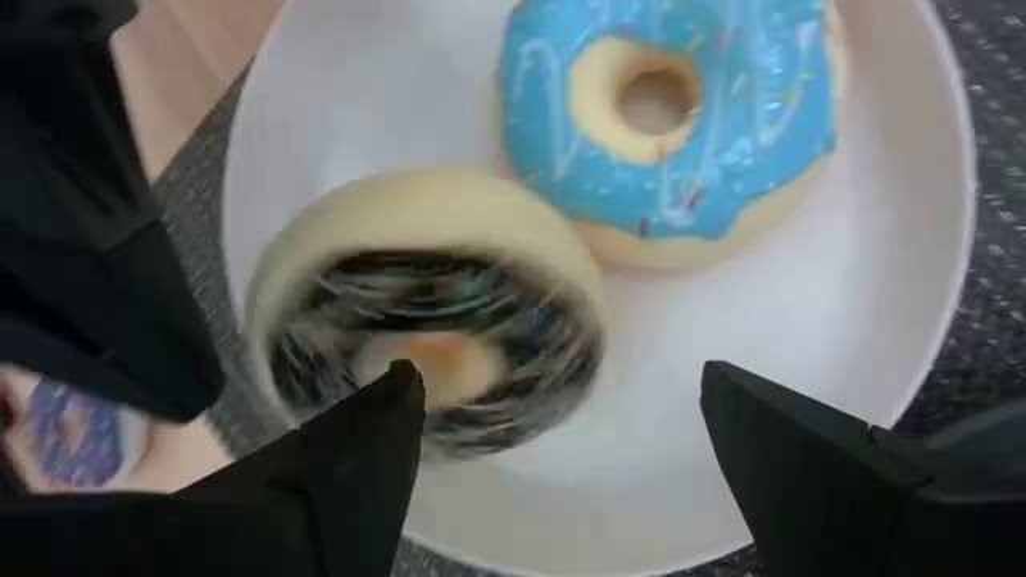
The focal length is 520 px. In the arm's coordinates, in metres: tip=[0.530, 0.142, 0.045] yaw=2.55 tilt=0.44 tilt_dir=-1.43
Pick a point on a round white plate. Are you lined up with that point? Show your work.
Round white plate: at (868, 321)
Going straight down, the gripper lands at: (574, 373)
Offset right in the picture ≈ 0.066 m
Offset up in the picture ≈ 0.012 m
Picture right, in the arm's axes = (cos(yaw), sin(yaw)) = (cos(2.55), sin(2.55)) = (-0.830, 0.558)
Picture up, in the arm's axes = (-sin(yaw), cos(yaw)) = (-0.558, -0.830)
Move = offset right × picture right + offset up × picture up = 0.066 × (-0.830, 0.558) + 0.012 × (-0.558, -0.830) = (-0.061, 0.027) m
Target = tip + move = (0.530, 0.142) + (-0.061, 0.027) = (0.469, 0.169) m
Distance to move = √((-0.061)² + 0.027²) = 0.067 m
Lined up (within 0.02 m)? 0.067 ≥ 0.02, so no
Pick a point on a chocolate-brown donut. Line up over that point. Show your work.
Chocolate-brown donut: at (427, 327)
Going straight down, the gripper lands at: (574, 373)
Offset right in the picture ≈ -0.025 m
Offset up in the picture ≈ 0.012 m
Picture right, in the arm's axes = (cos(yaw), sin(yaw)) = (cos(2.55), sin(2.55)) = (-0.830, 0.558)
Picture up, in the arm's axes = (-sin(yaw), cos(yaw)) = (-0.558, -0.830)
Move = offset right × picture right + offset up × picture up = -0.025 × (-0.830, 0.558) + 0.012 × (-0.558, -0.830) = (0.014, -0.024) m
Target = tip + move = (0.530, 0.142) + (0.014, -0.024) = (0.544, 0.118) m
Distance to move = √(0.014² + (-0.024)²) = 0.028 m
Lined up before moving (within 0.02 m)? 0.028 ≥ 0.02, so no
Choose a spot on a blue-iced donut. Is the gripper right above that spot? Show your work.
Blue-iced donut: at (666, 119)
Going straight down, the gripper lands at: (574, 373)
Offset right in the picture ≈ 0.019 m
Offset up in the picture ≈ 0.059 m
Picture right, in the arm's axes = (cos(yaw), sin(yaw)) = (cos(2.55), sin(2.55)) = (-0.830, 0.558)
Picture up, in the arm's axes = (-sin(yaw), cos(yaw)) = (-0.558, -0.830)
Move = offset right × picture right + offset up × picture up = 0.019 × (-0.830, 0.558) + 0.059 × (-0.558, -0.830) = (-0.049, -0.038) m
Target = tip + move = (0.530, 0.142) + (-0.049, -0.038) = (0.481, 0.104) m
Distance to move = √((-0.049)² + (-0.038)²) = 0.062 m
Lined up (within 0.02 m)? 0.062 ≥ 0.02, so no
